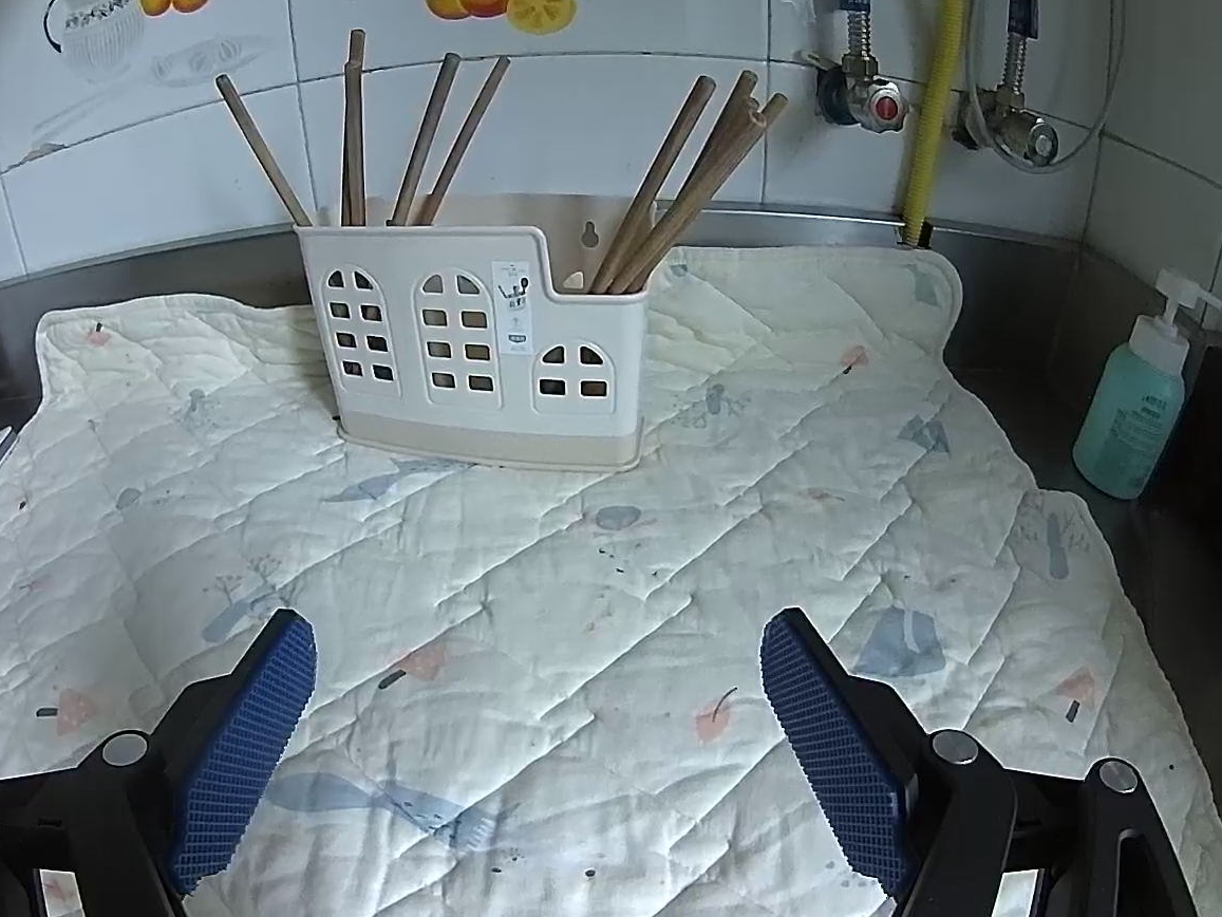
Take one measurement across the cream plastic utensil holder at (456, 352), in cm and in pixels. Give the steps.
Actual size ≈ 15.4 cm
Edge pixels: (467, 459), (473, 198)
Size in the image = √((473 − 467)² + (459 − 198)²) = 261 px
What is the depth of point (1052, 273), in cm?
40.7
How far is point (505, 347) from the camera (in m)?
0.34
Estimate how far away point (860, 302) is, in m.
0.43
